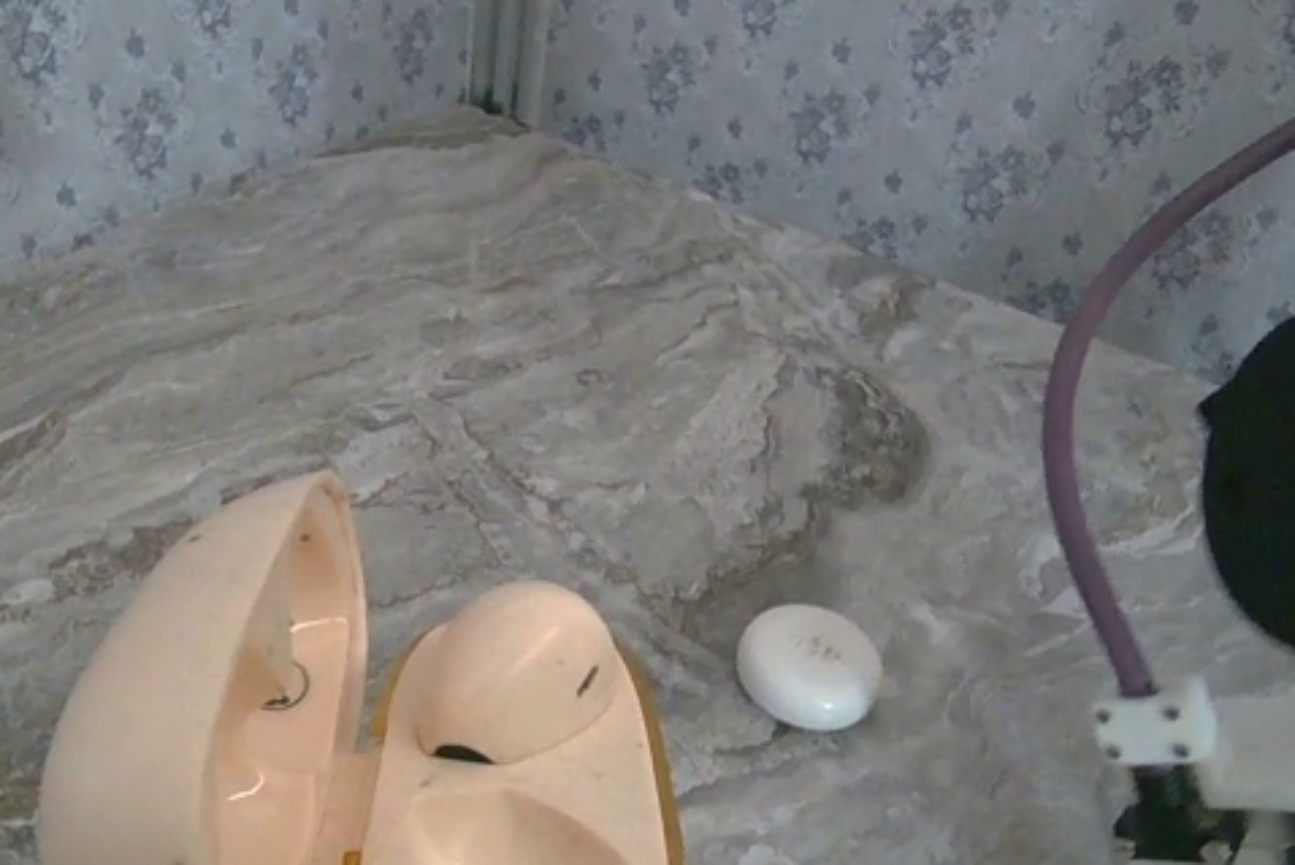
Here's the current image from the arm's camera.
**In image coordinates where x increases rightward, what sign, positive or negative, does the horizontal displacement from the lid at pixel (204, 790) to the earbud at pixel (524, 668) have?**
positive

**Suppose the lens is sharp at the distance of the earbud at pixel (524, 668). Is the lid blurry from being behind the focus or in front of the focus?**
in front of the focus

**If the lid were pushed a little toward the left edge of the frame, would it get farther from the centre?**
yes

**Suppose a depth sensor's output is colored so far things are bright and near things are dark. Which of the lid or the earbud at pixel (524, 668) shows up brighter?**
the earbud

